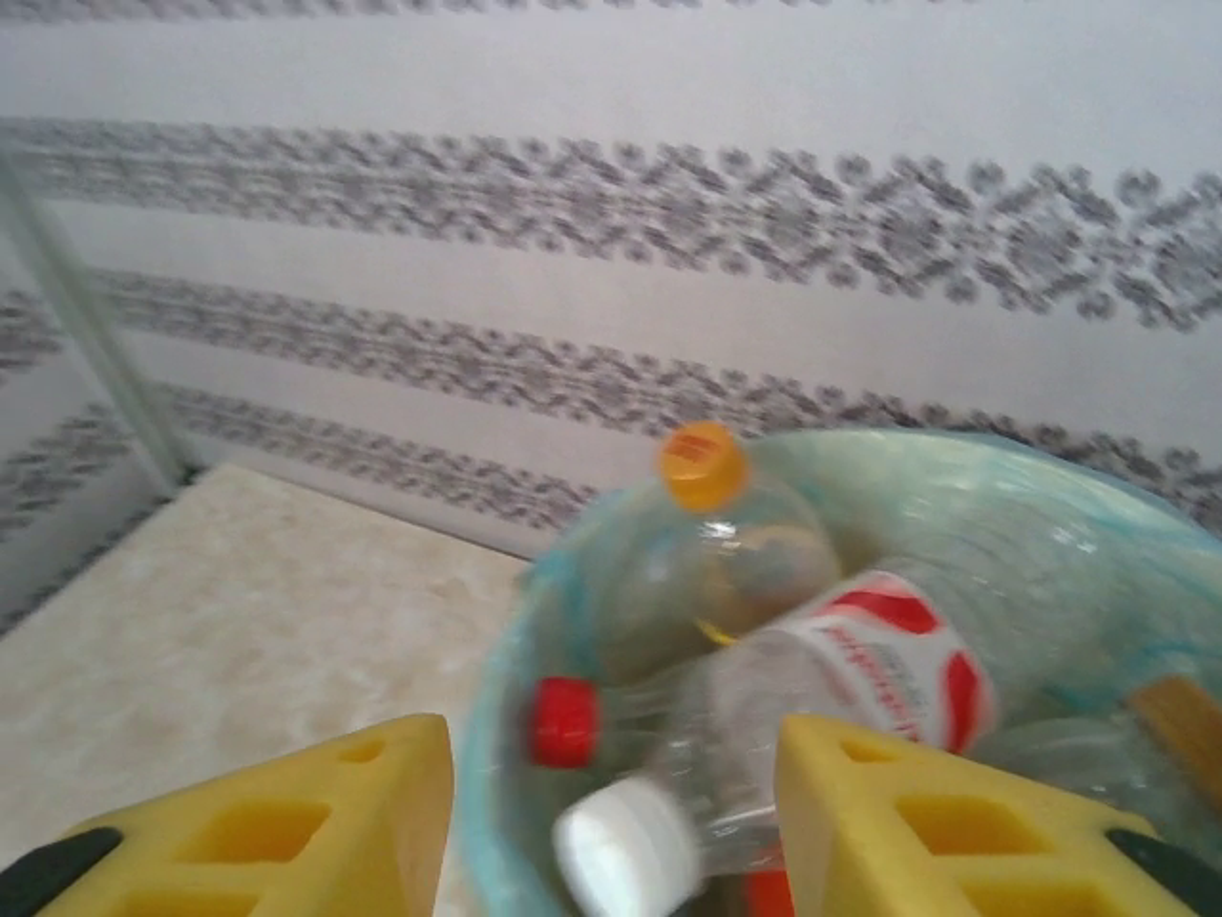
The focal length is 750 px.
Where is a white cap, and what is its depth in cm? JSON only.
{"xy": [625, 841], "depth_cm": 17.6}
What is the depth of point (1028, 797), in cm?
6.9
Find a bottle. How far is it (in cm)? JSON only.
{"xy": [940, 640], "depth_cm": 22.3}
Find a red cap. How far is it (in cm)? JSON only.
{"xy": [566, 702], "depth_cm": 25.6}
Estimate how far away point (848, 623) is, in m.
0.22
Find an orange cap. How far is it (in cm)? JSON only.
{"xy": [701, 459], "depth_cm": 26.7}
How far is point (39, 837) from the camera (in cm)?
53.4
